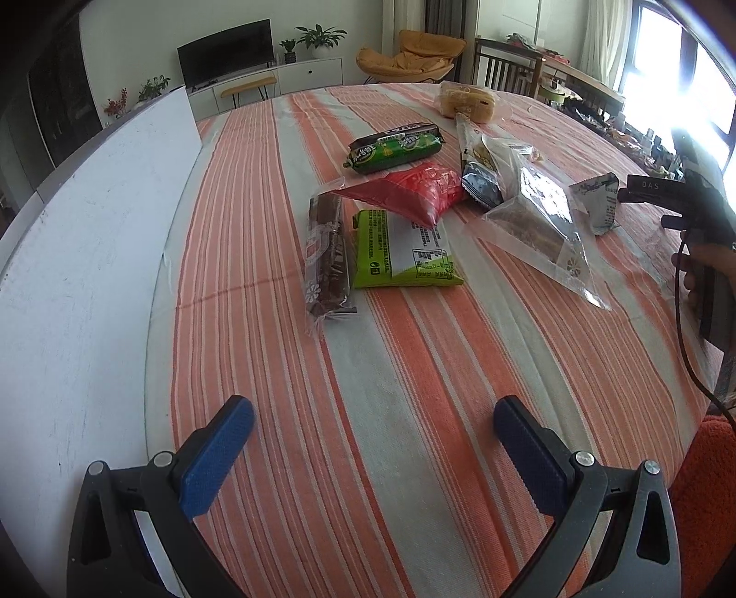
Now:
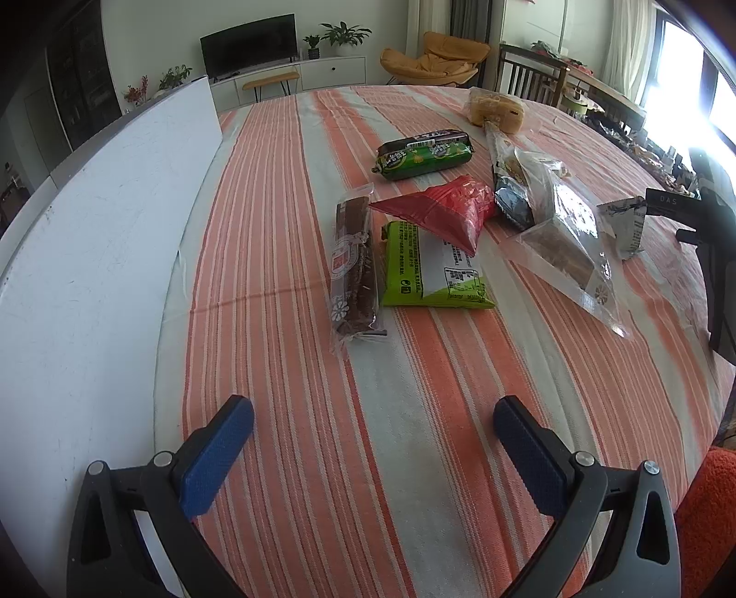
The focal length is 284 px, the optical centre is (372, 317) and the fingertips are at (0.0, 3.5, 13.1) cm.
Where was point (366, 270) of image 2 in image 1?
[337, 255]
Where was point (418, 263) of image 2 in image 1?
[387, 246]
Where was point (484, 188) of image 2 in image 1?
[448, 173]
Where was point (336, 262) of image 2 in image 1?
[309, 250]
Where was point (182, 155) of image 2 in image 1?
[164, 162]
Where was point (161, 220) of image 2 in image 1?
[146, 224]
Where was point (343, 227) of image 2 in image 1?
[316, 218]
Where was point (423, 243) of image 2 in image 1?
[391, 228]
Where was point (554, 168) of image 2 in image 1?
[524, 152]
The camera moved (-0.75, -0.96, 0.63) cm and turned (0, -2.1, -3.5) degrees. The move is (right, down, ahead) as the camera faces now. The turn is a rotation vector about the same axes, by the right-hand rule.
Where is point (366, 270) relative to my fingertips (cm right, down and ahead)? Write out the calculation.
In image 1: (337, 255)
Lens distortion: too large to triangulate
Estimated depth ≈ 13.0 cm
Right of the camera = (x − centre x) × depth / focal length = (366 − 372) × 13.0 / 284 = -0.3 cm
Down from the camera = (y − centre y) × depth / focal length = (270 − 317) × 13.0 / 284 = -2.2 cm
From the fingertips = (right, down, depth) − fingertips = (-0.3, -2.2, 13.0) − (0.0, 3.5, 13.1) = (-0.3, -5.7, -0.1) cm
Between the fingers? no
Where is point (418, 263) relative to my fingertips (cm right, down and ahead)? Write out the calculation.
In image 1: (387, 246)
Lens distortion: small
Corrected for the turn = (387, 246) rotated by (0, 2.1, 3.5) degrees = (402, 247)
Parallax in x = 402 − 418 = -16 px
Pixels from centre = 402 − 372 = 30 px
Depth = (focal length × move right − pixels from centre × move ahead) / parallax = (284 × (-0.75) − 30 × 0.63) / (-16) = (-213 − 18.9) / (-16) = -231.9 / (-16) = 14.5 cm
Right of the camera = (x − centre x) × depth / focal length = (418 − 372) × 14.5 / 284 = 2.3 cm
Down from the camera = (y − centre y) × depth / focal length = (263 − 317) × 14.5 / 284 = -2.8 cm
From the fingertips = (right, down, depth) − fingertips = (2.3, -2.8, 14.5) − (0.0, 3.5, 13.1) = (2.3, -6.3, 1.4) cm
Between the fingers? no
